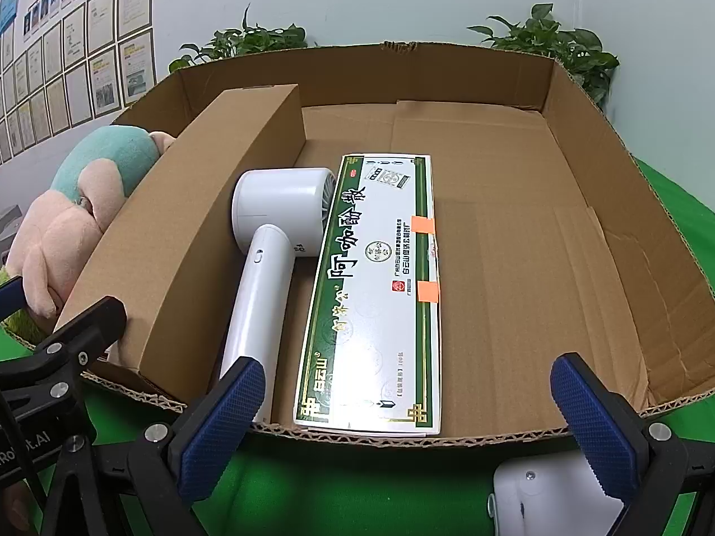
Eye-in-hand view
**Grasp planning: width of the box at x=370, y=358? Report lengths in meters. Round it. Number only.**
0.06

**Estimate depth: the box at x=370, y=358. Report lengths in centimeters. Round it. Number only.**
14

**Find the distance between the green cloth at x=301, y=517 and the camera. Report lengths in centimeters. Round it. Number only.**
12

